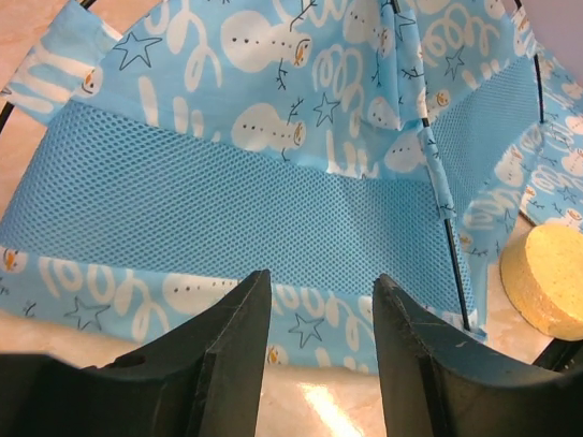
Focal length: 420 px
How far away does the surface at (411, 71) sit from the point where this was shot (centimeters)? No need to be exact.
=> 27 cm
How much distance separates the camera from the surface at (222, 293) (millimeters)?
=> 280 mm
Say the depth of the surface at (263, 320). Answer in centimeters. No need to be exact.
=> 13 cm
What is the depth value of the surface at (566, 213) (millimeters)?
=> 444 mm
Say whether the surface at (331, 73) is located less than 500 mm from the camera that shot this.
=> Yes
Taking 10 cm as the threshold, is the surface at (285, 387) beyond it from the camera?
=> Yes
